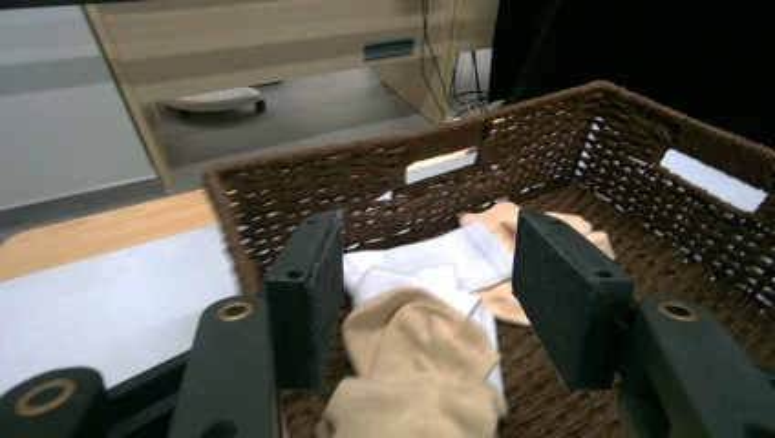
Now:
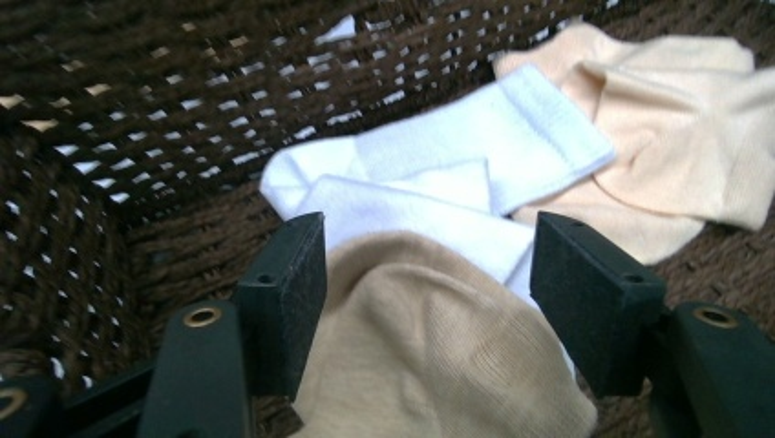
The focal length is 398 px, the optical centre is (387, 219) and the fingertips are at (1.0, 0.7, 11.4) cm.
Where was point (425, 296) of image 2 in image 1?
[428, 317]
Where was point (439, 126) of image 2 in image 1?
[430, 248]
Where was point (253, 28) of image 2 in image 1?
[347, 193]
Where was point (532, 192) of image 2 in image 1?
[480, 284]
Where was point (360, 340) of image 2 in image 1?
[395, 340]
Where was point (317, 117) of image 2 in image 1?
[362, 238]
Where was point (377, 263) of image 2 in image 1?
[404, 303]
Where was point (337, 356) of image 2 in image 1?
[381, 349]
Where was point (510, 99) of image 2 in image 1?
[468, 237]
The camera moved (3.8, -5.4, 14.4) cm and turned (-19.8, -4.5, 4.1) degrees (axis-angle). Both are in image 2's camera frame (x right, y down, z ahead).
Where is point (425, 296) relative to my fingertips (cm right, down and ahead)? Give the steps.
Same point in image 1: (428, 317)
Lens distortion: small
Without the rotation = (428, 317) rotated by (19.8, 4.5, -4.1) degrees = (461, 173)
Parallax in y = 173 - 296 = -123 px
Pixels from centre = 173 - 219 = -46 px
Depth = (focal length * move down - pixels from centre * move ahead) / parallax = (398 * (-5.4) - (-46) * 14.4) / (-123) = (-2149.2 - (-662.4)) / (-123) = -1486.8 / (-123) = 12.1 cm
Right of the camera = (x - centre x) * depth / focal length = (425 - 387) * 12.1 / 398 = 1.2 cm
Down from the camera = (y - centre y) * depth / focal length = (296 - 219) * 12.1 / 398 = 2.3 cm
From the fingertips = (right, down, depth) - fingertips = (1.2, 2.3, 12.1) - (1.0, 0.7, 11.4) = (0.2, 1.6, 0.7) cm
Would closing now pinch that exact spot? maybe
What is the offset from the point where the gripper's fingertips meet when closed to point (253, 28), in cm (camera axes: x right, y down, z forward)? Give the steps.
Same point in image 1: (347, 193)
Lens distortion: small
Without the rotation = (347, 193) rotated by (19.8, 4.5, -4.1) degrees = (369, 48)
Parallax in x = 369 - 253 = 116 px
Pixels from centre = 369 - 387 = -18 px
Depth = (focal length * move right - pixels from centre * move ahead) / parallax = (398 * 3.8 - (-18) * 14.4) / 116 = (1512.4 - (-259.2)) / 116 = 1771.6 / 116 = 15.3 cm
Right of the camera = (x - centre x) * depth / focal length = (253 - 387) * 15.3 / 398 = -5.2 cm
Down from the camera = (y - centre y) * depth / focal length = (28 - 219) * 15.3 / 398 = -7.3 cm
From the fingertips = (right, down, depth) - fingertips = (-5.2, -7.3, 15.3) - (1.0, 0.7, 11.4) = (-6.2, -8.0, 3.9) cm
Would closing now pinch that exact spot? no
